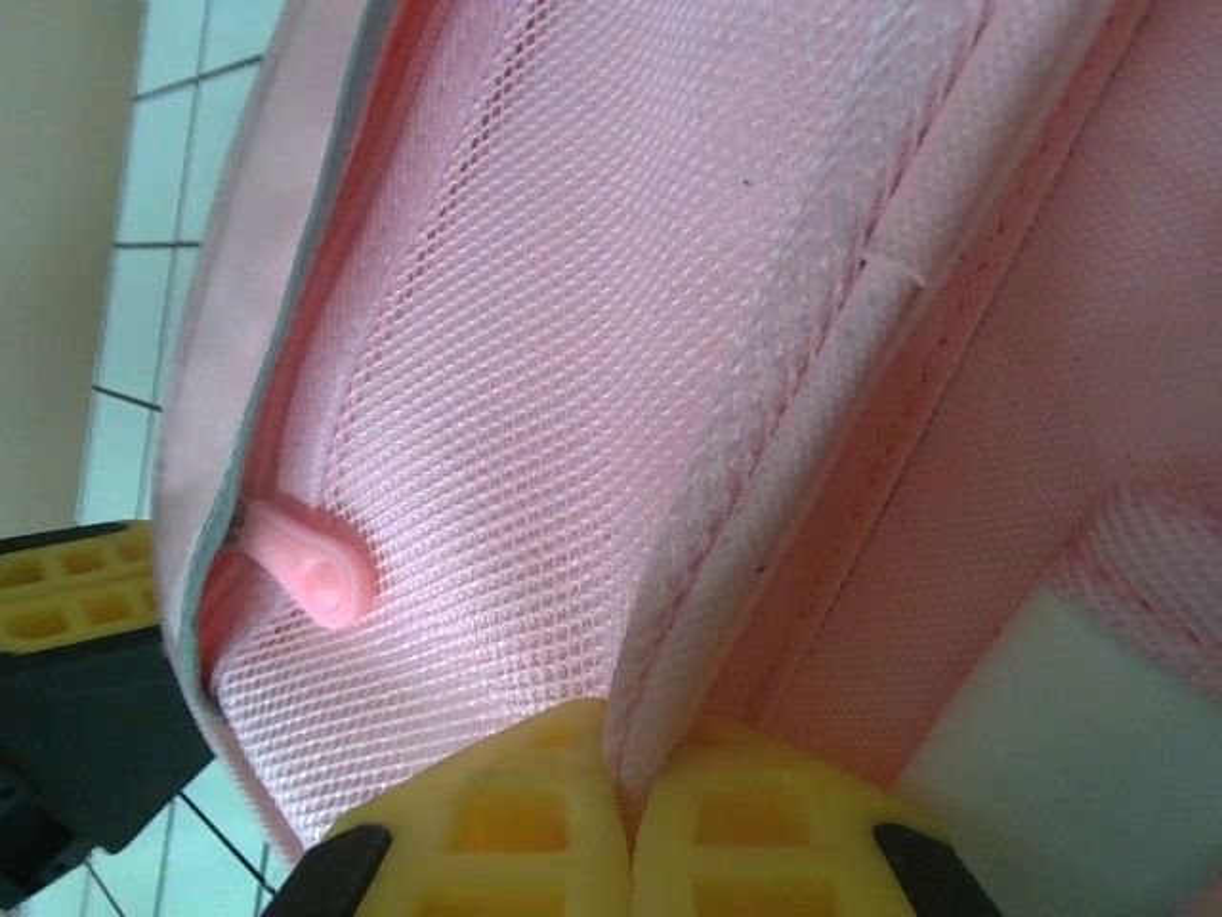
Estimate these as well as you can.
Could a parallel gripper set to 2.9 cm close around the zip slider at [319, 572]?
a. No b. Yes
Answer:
b.
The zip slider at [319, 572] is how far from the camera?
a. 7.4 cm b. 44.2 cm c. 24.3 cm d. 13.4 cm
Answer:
d.
